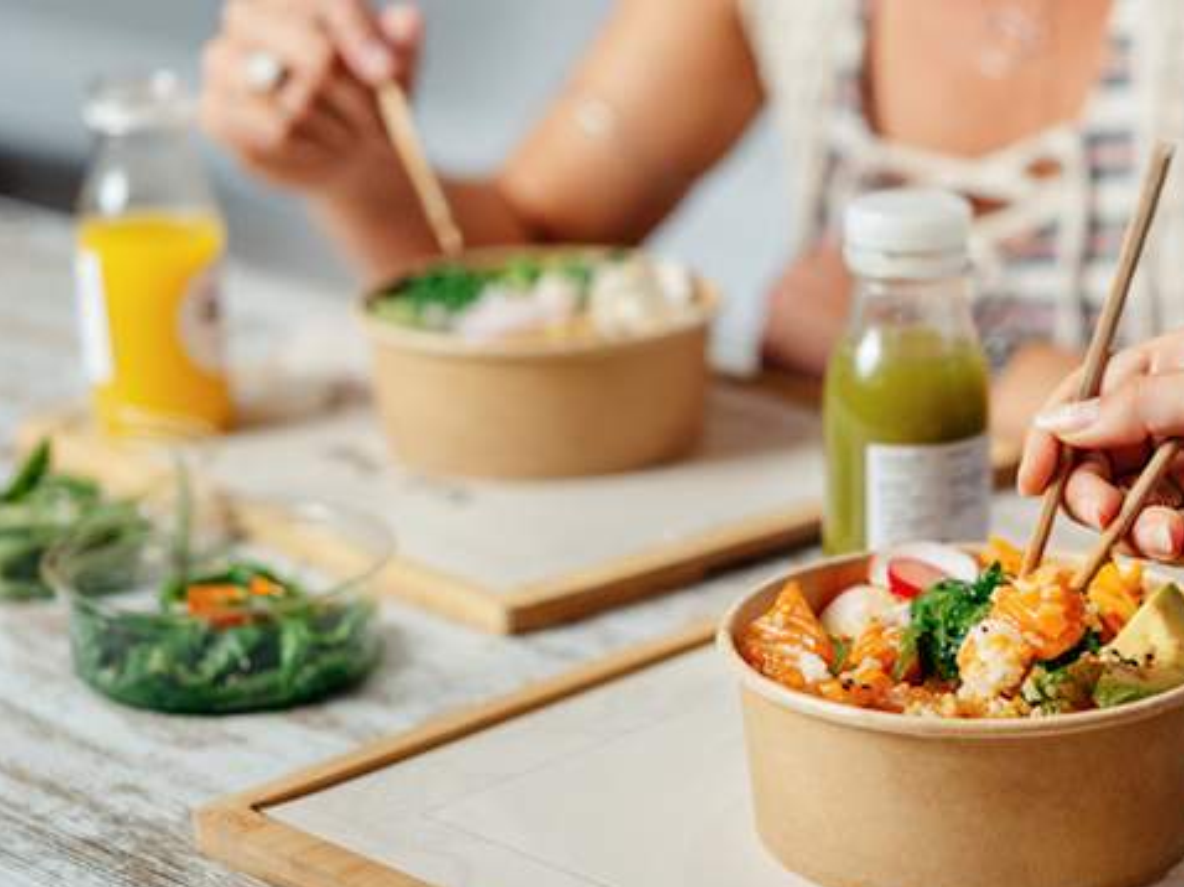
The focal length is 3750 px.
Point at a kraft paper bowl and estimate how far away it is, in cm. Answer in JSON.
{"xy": [974, 784], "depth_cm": 103.6}
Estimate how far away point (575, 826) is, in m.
1.113
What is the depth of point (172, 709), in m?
1.211
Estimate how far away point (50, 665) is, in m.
1.254
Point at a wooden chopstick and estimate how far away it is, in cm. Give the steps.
Position in the image: (1101, 343)
Endpoints: (1026, 571), (1165, 144)
Span in pixels = √((1165 − 1026)² + (571 − 144)²) = 449 px
Real span ≈ 13.3 cm
Distance from the camera = focal length × real span / span in pixels = 3750 × 13.3 / 449 = 111.1 cm
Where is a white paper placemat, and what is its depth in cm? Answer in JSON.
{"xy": [697, 865], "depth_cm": 108.4}
